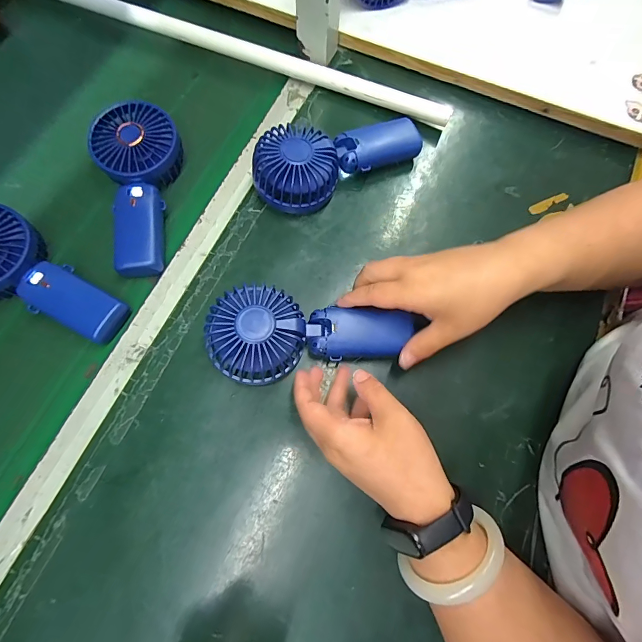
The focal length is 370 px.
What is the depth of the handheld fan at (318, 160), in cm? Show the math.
Endpoints: (252, 160), (420, 151)
Actual size ≈ 18.0 cm
Size in the image = √((420 - 252)² + (160 - 151)²) = 168 px
Distance = focal length × actual size / size in the image = 370 × 18.0 / 168 = 39.6 cm
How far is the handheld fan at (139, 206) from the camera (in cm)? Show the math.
Endpoints: (121, 102), (159, 276)
Actual size ≈ 18.3 cm
Size in the image = √((159 - 121)² + (276 - 102)²) = 178 px
Distance = focal length × actual size / size in the image = 370 × 18.3 / 178 = 38.0 cm
